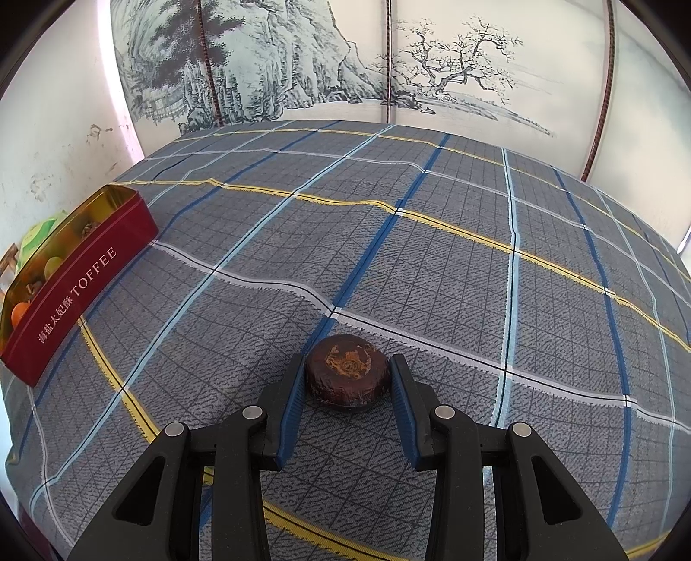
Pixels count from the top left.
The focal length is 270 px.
In this picture, how far from the camera is the spot at (208, 85) (cm)?
Answer:
51.4
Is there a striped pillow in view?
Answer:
No.
Find the distance between the plaid tablecloth @ (475, 241) and the camera. Give it in cm.
Answer:
19.1
